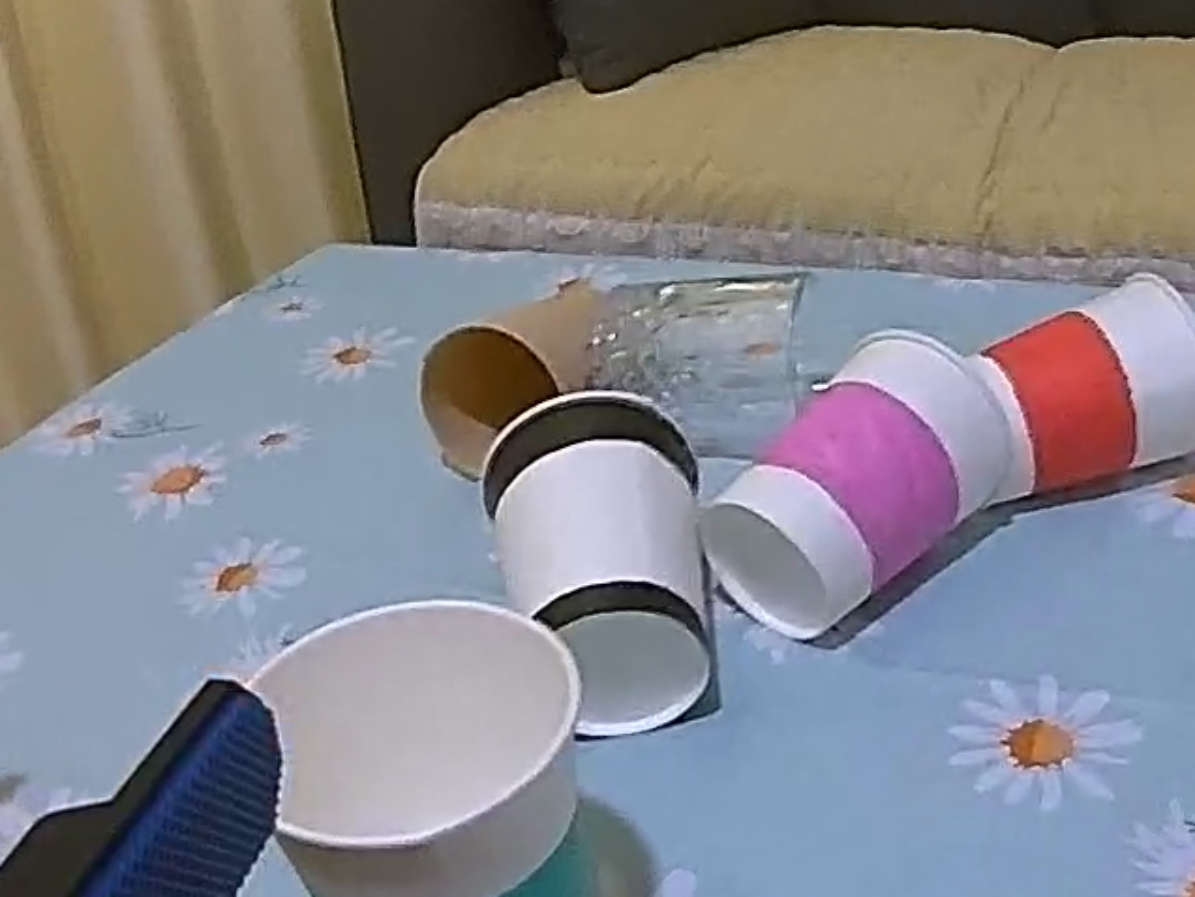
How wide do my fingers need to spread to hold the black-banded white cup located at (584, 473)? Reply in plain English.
5.8 centimeters or so.

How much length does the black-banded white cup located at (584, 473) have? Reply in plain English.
Around 10.9 centimeters long.

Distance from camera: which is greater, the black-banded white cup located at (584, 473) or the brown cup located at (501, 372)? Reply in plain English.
Probably the brown cup.

